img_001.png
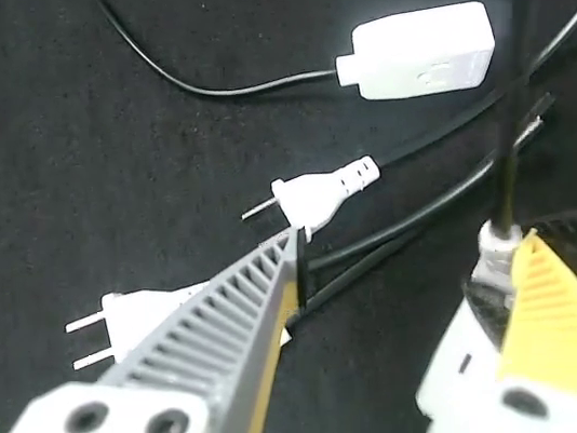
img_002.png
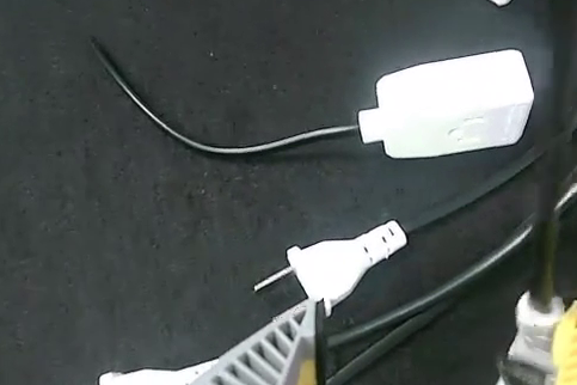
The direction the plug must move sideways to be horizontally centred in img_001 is left.
